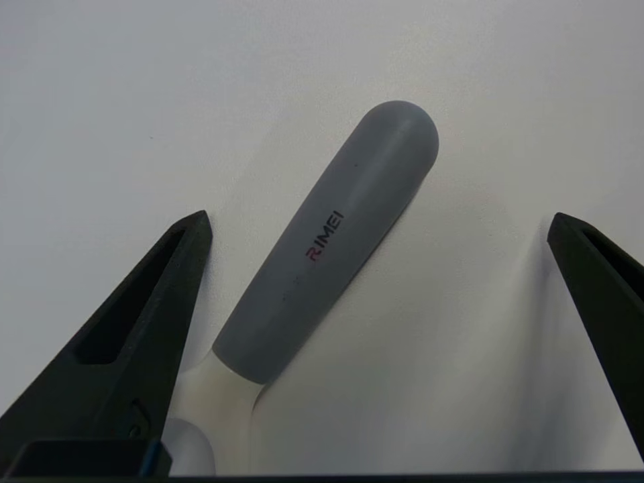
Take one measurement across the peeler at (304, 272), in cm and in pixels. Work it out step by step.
True size ≈ 10.9 cm
Endpoints: (206, 435), (407, 103)
Size in the image = √((407 − 206)² + (435 − 103)²) = 388 px
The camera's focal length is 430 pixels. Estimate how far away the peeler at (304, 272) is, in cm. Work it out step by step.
Distance from the camera = focal length × true size / size in the image = 430 × 10.9 / 388 = 12.1 cm
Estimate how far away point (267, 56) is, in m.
0.144
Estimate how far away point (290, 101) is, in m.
0.142
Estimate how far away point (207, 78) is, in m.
0.141
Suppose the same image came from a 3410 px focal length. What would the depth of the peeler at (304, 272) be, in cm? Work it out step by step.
Distance from the camera = focal length × true size / size in the image = 3410 × 10.9 / 388 = 95.8 cm
